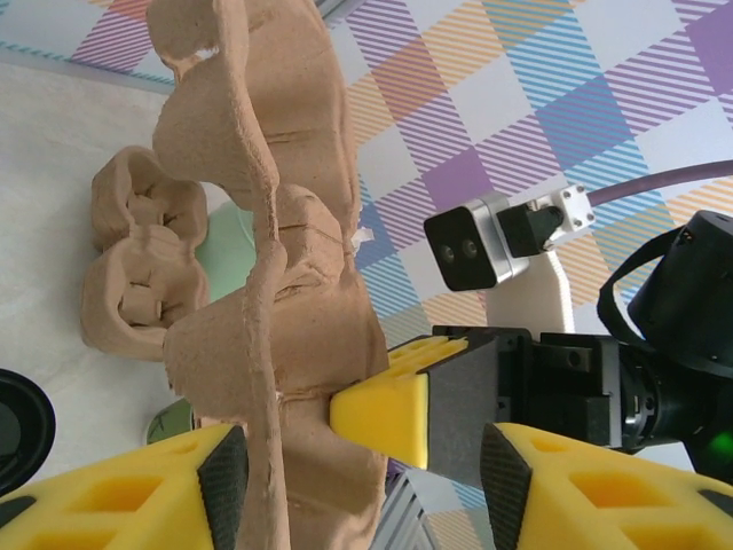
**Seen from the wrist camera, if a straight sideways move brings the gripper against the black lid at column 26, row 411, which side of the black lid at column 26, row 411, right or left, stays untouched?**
left

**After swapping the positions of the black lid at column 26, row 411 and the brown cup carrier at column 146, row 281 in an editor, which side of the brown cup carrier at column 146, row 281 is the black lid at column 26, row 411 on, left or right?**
right

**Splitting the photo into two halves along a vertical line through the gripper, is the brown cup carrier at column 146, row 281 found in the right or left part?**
left

